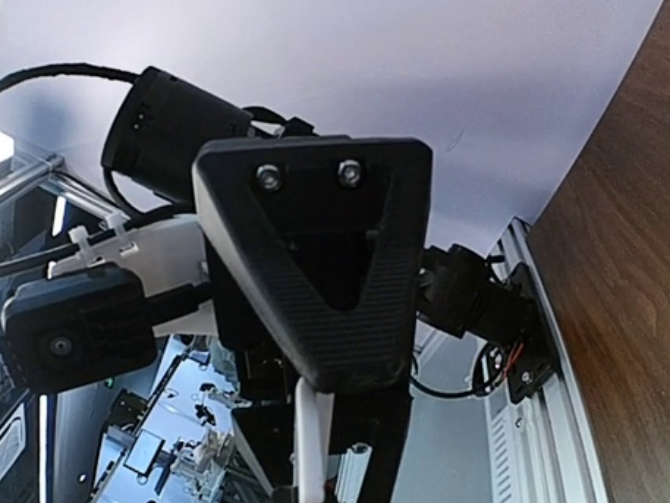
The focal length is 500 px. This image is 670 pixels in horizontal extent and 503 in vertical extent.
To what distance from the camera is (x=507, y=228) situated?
0.710 metres

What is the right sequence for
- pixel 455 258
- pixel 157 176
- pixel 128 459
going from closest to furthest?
pixel 157 176 → pixel 455 258 → pixel 128 459

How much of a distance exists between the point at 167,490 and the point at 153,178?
354.6cm

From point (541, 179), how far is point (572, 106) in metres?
0.113

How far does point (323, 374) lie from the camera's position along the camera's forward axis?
3.36 inches

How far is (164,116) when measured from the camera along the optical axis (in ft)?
0.673

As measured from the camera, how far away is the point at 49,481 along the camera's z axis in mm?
4136

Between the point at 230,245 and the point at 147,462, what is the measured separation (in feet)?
11.987

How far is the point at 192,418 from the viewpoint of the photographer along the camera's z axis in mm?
3646

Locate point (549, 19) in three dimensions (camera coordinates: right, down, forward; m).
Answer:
(0.273, -0.286, 0.540)

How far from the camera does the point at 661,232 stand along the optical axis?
0.371 m

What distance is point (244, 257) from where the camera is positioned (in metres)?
0.107

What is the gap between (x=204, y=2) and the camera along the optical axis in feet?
1.999

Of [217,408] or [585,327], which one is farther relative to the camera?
[217,408]

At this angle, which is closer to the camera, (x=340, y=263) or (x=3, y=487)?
(x=340, y=263)

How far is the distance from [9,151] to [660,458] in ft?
2.904

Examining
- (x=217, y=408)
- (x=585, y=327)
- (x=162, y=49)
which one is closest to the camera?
(x=585, y=327)

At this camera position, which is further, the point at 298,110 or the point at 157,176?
the point at 298,110

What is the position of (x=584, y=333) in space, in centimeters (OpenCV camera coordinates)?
(23.8, 7.8, 43.0)

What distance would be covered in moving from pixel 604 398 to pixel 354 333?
361mm

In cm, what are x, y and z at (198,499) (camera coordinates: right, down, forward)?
(-91.2, 171.8, 305.5)

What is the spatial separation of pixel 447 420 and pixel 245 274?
1.865 feet

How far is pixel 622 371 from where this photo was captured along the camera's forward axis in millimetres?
351
